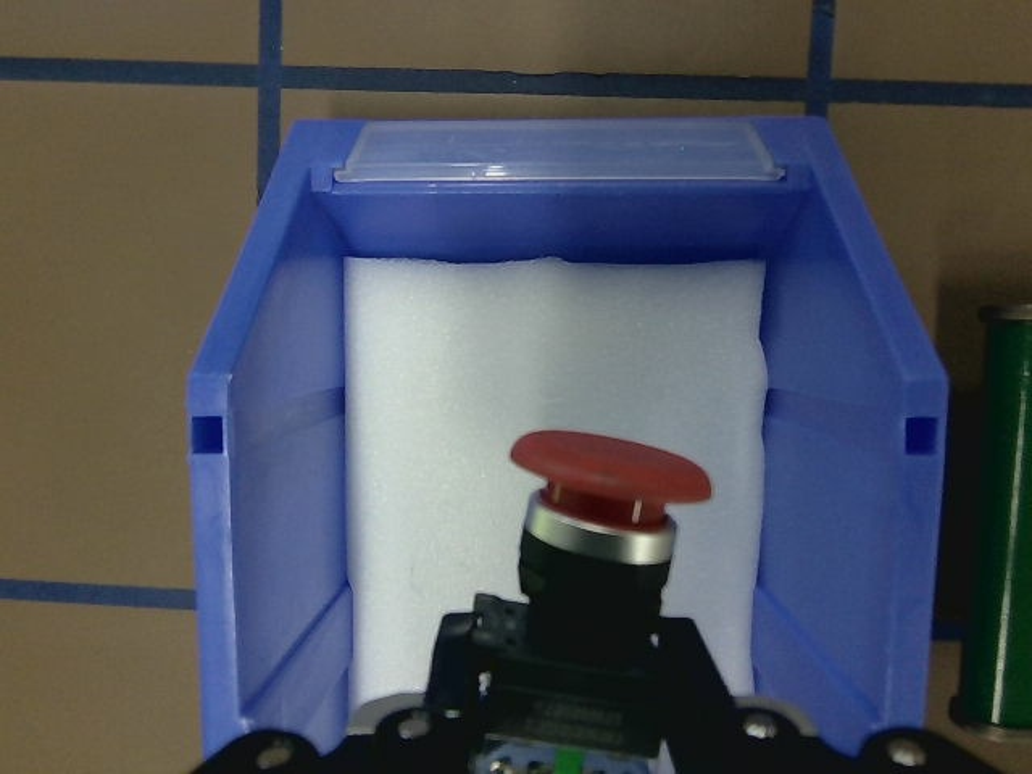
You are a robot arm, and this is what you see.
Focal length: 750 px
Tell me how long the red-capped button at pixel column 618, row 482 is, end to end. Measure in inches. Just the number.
1.6

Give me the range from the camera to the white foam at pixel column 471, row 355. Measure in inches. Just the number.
12.1

